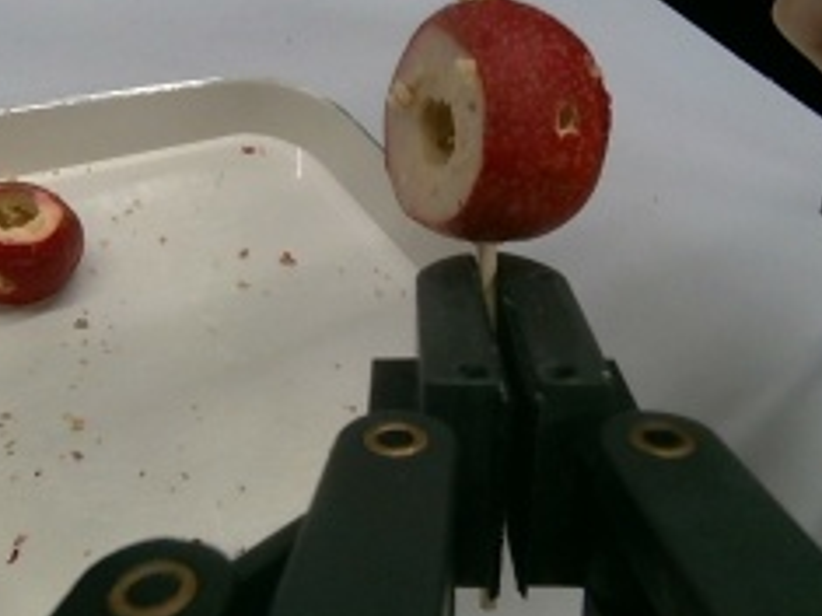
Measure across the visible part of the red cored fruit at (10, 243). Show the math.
Actual span: about 2.8 cm
Edges: (10, 183), (10, 302)
Span in the image = 302 - 183 = 119 px
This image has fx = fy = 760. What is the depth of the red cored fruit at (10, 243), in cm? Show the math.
Depth = focal length * actual span / span in the image = 760 * 2.8 / 119 = 17.9 cm
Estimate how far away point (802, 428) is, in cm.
24.4
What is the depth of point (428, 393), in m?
0.077
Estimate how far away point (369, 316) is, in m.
0.210
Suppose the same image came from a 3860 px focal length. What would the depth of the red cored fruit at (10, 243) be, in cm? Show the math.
Depth = focal length * actual span / span in the image = 3860 * 2.8 / 119 = 90.8 cm
